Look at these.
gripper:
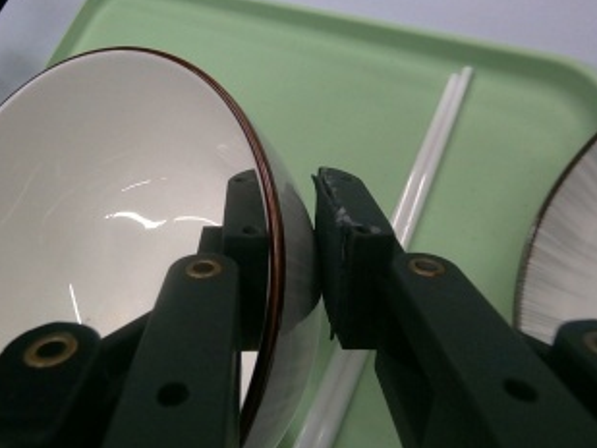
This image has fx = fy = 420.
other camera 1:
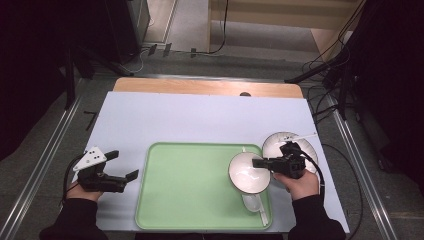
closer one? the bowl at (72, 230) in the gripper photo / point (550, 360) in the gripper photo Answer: Should be point (550, 360) in the gripper photo.
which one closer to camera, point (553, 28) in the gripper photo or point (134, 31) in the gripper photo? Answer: Should be point (553, 28) in the gripper photo.
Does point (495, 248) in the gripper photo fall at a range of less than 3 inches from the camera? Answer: no
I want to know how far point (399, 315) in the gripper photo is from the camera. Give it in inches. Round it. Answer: Roughly 3 inches from the viewpoint.
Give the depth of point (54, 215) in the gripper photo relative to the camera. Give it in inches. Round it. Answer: 7 inches, roughly.
